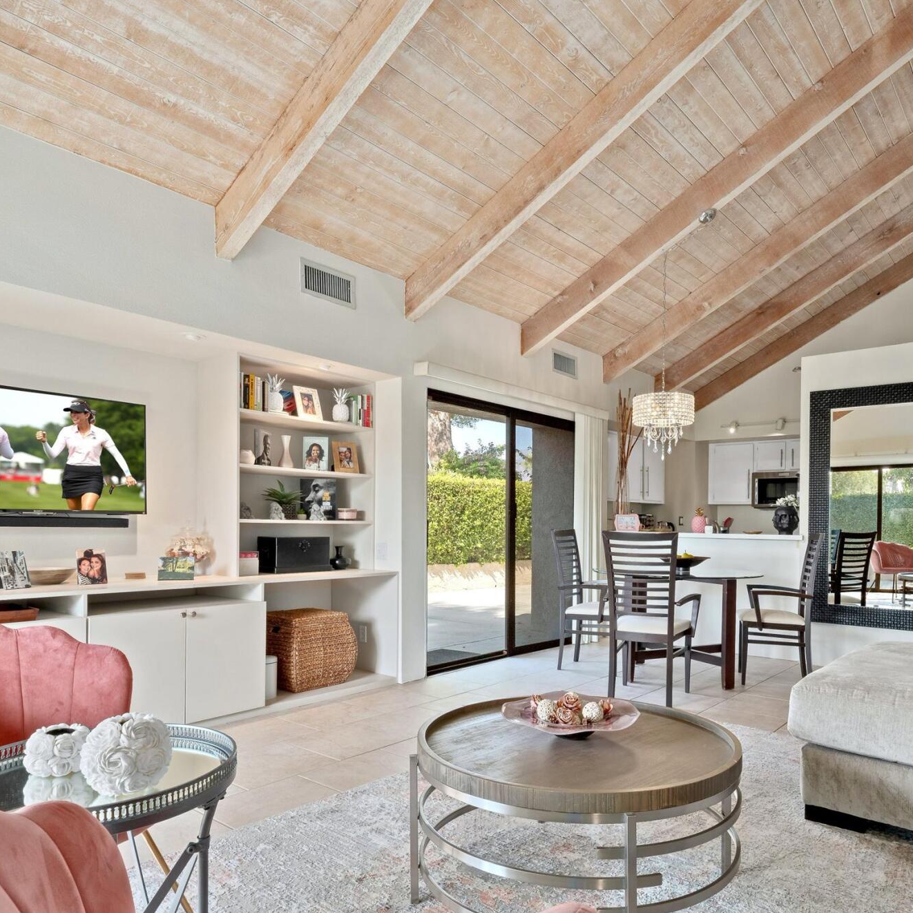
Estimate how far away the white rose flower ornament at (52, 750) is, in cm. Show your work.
Endpoints: (23, 750), (81, 750)
Real size ≈ 12.4 cm
Apparent size = 81 - 23 = 58 px
Focal length ≈ 800 px
Distance from the camera = focal length · real size / apparent size = 800 · 12.4 / 58 = 171.0 cm
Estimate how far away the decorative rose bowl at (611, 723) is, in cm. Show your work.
Endpoints: (500, 714), (637, 719)
Real size ≈ 39.4 cm
Apparent size = √((637 - 500)² + (719 - 714)²) = 137 px
Distance from the camera = focal length · real size / apparent size = 800 · 39.4 / 137 = 230.1 cm
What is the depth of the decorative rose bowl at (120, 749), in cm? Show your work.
Endpoints: (79, 755), (172, 755)
Real size ≈ 19.4 cm
Apparent size = 172 - 79 = 93 px
Distance from the camera = focal length · real size / apparent size = 800 · 19.4 / 93 = 166.9 cm
